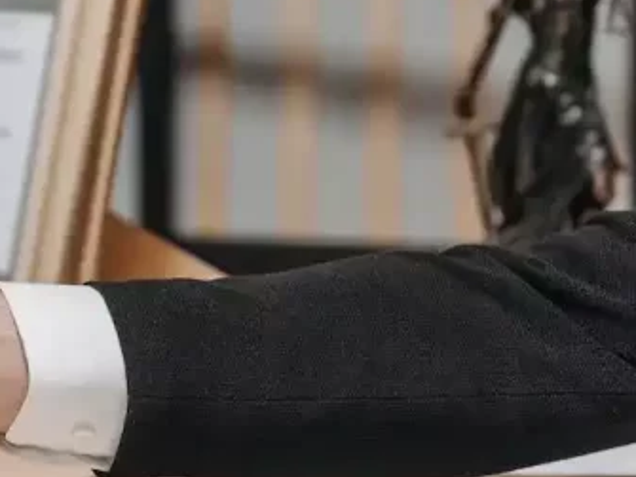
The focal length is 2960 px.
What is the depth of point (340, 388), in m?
1.550
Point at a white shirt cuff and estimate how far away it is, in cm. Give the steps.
Pixel: (67, 373)
Opposite edges: (54, 284), (80, 460)
Size in the image = √((80 - 54)² + (460 - 284)²) = 178 px
Physical size ≈ 9.4 cm
Depth = focal length × physical size / size in the image = 2960 × 9.4 / 178 = 156.3 cm
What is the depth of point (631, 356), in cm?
159.8
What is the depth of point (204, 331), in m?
1.544
